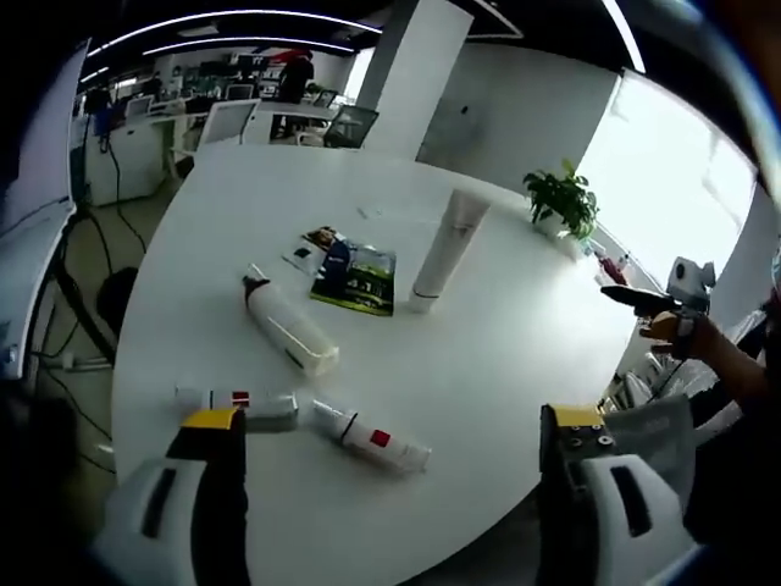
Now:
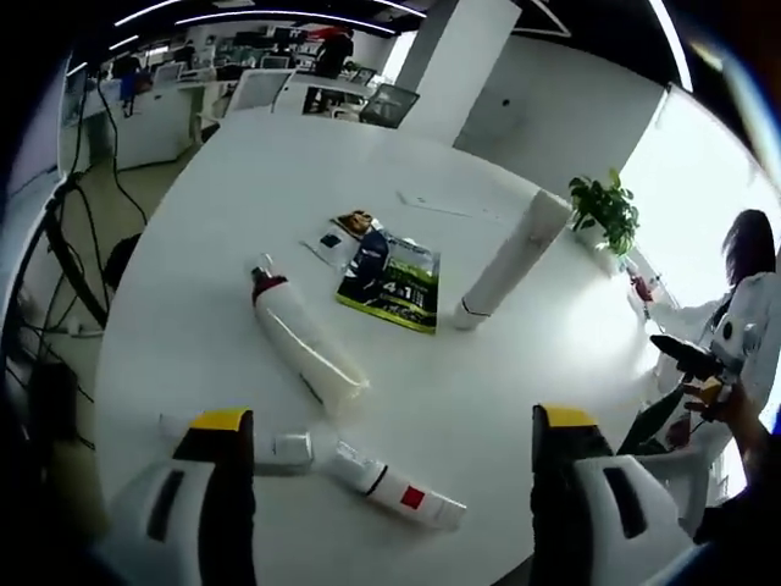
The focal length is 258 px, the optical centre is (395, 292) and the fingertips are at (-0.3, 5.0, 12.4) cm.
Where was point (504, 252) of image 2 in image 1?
[436, 242]
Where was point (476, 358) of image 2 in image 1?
[431, 333]
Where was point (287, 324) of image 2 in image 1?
[272, 315]
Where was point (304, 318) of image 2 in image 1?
[286, 310]
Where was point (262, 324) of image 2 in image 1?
[253, 316]
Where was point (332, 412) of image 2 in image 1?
[311, 374]
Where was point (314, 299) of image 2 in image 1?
[292, 297]
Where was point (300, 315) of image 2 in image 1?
[283, 308]
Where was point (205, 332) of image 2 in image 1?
[207, 328]
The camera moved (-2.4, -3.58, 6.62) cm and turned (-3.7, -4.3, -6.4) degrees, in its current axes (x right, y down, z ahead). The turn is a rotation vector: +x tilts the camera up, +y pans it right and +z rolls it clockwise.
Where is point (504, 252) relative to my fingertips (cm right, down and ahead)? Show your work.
Match in image 1: (436, 242)
Lens distortion: too large to triangulate
Estimated depth ≈ 23.0 cm
Right of the camera ≈ 10.5 cm
Down from the camera ≈ -3.9 cm
Offset = (right, down, depth) - fingertips = (10.5, -3.9, 23.0) - (-0.3, 5.0, 12.4) = (10.8, -8.9, 10.6) cm
Would closing now pinch that exact spot? no
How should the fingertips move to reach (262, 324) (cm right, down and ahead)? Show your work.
Match in image 1: (253, 316)
Lens distortion: large, but it has little effect on this depth
With the camera's turn undone = (253, 316) rotated by (3.7, 4.3, 6.4) degrees = (277, 284)
Shift in y = 284 - 324 = -40 px
Pixels from centre = 284 - 292 = -8 px
Depth = (focal length * move down - pixels from centre * move ahead) / shift = (258 * (-3.58) - (-8) * 6.62) / (-40) = (-923.64 - (-52.96)) / (-40) = -870.68 / (-40) = 21.8 cm
Right of the camera ≈ -12.5 cm
Down from the camera ≈ 2.9 cm
Offset = (right, down, depth) - fingertips = (-12.5, 2.9, 21.8) - (-0.3, 5.0, 12.4) = (-12.2, -2.1, 9.4) cm
Would closing now pinch that exact spot? no
